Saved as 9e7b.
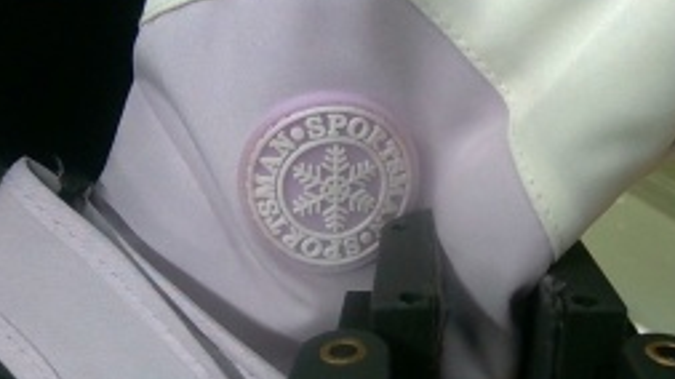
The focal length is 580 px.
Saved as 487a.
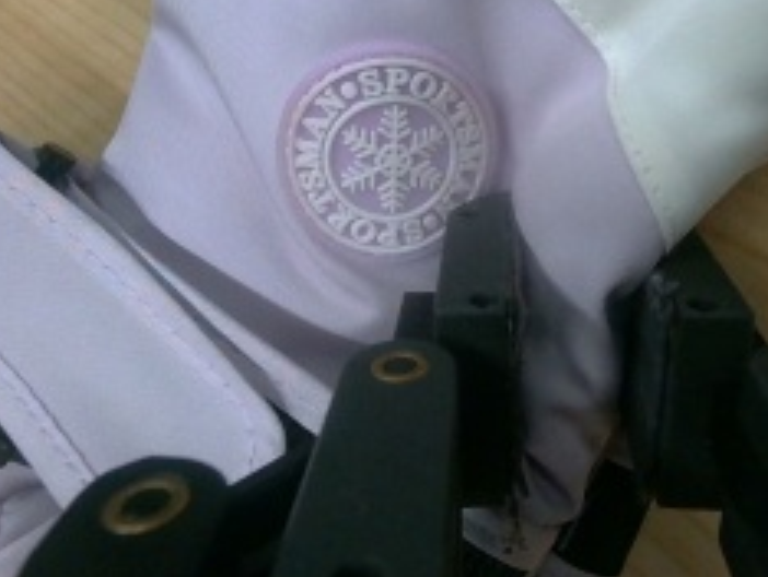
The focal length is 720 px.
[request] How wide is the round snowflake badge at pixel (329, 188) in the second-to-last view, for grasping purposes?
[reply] roughly 2.3 centimetres
